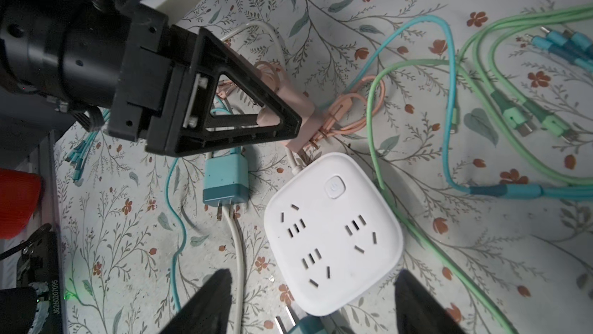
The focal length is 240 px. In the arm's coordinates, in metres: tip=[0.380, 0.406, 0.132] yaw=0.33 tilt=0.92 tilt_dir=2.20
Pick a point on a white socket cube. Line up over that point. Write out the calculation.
White socket cube: pixel (335, 229)
Spot straight below the gripper: (355, 268)
Error right in the image: about -0.014 m
Error up in the image: about 0.025 m
Image right, in the arm's axes = (cos(yaw), sin(yaw)) = (cos(0.33), sin(0.33)) = (0.946, 0.324)
Image up, in the arm's axes = (-sin(yaw), cos(yaw)) = (-0.324, 0.946)
Move = error right * image right + error up * image up = -0.014 * (0.946, 0.324) + 0.025 * (-0.324, 0.946) = (-0.021, 0.019) m
Goal = tip + move = (0.380, 0.406) + (-0.021, 0.019) = (0.359, 0.425) m
Distance to move = sqrt((-0.021)^2 + 0.019^2) = 0.028 m
Lined up to begin with (within 0.02 m)? 0.028 >= 0.02, so no
